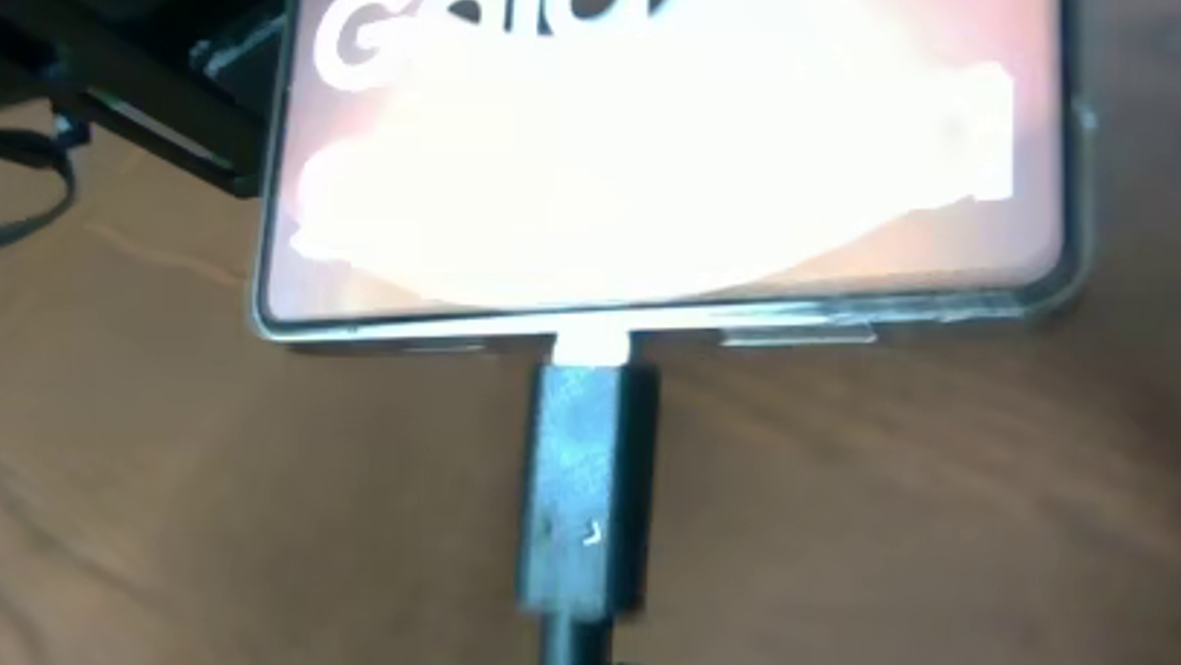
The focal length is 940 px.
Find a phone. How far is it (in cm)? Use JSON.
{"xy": [665, 111], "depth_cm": 8.3}
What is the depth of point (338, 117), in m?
0.10
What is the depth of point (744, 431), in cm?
37.0
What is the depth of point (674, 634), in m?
0.33
